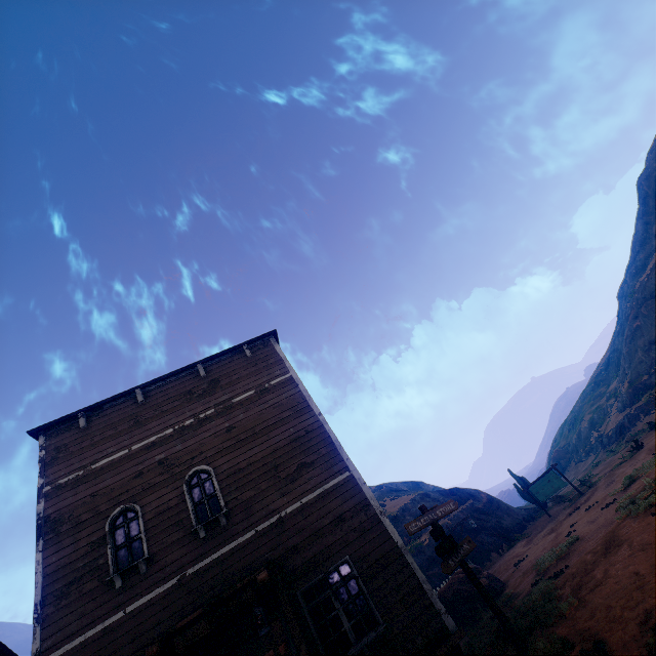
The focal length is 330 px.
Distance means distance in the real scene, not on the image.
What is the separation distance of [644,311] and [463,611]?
1542 inches

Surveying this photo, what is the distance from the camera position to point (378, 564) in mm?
7961

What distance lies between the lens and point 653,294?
34.4 meters

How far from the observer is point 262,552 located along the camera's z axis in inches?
321

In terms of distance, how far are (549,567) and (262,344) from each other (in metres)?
12.8

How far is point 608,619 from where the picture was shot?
5828 millimetres

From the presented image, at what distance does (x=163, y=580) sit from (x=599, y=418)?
172 feet

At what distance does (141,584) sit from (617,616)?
9.75 m

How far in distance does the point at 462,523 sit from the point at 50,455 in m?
21.8

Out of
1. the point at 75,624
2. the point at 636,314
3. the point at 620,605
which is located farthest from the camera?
the point at 636,314

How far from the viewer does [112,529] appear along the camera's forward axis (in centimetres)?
864

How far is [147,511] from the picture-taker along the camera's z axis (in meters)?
8.86

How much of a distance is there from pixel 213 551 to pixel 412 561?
4919 mm

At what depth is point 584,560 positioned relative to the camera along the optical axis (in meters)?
9.43

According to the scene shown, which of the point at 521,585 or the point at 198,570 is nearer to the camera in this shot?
the point at 198,570

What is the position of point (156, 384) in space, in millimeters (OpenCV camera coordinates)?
(-6105, 2023, 11664)

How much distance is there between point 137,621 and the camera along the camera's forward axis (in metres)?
7.33

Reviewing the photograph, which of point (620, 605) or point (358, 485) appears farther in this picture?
point (358, 485)

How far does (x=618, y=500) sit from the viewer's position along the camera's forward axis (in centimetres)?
1306

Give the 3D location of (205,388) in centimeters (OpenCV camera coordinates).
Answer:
(-431, 215, 1154)

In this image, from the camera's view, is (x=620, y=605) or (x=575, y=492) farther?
(x=575, y=492)

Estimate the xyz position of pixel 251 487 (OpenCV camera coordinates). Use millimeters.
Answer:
(-2148, 4484, 9227)

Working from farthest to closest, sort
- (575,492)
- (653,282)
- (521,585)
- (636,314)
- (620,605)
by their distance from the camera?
(636,314), (653,282), (575,492), (521,585), (620,605)
